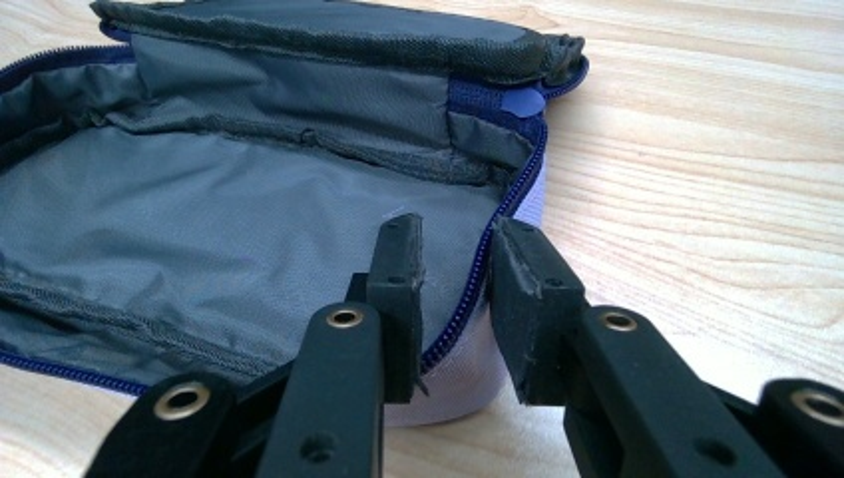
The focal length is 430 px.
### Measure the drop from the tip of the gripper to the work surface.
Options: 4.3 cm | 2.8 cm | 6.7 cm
2.8 cm

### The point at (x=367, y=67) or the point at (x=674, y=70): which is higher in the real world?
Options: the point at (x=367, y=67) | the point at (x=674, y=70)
the point at (x=367, y=67)

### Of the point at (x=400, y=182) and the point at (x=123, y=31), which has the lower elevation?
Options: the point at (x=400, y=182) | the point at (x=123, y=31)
the point at (x=400, y=182)

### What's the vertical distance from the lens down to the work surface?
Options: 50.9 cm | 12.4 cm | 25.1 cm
12.4 cm

